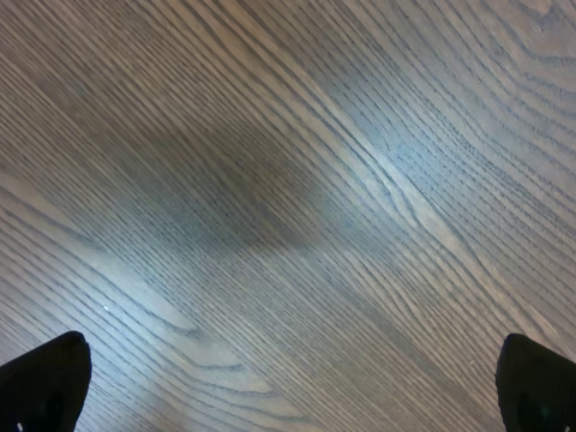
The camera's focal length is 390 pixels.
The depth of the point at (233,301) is 25 centimetres.
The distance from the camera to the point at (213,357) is 26 centimetres.
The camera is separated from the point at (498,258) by 25 centimetres.
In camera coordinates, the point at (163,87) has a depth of 22 centimetres.
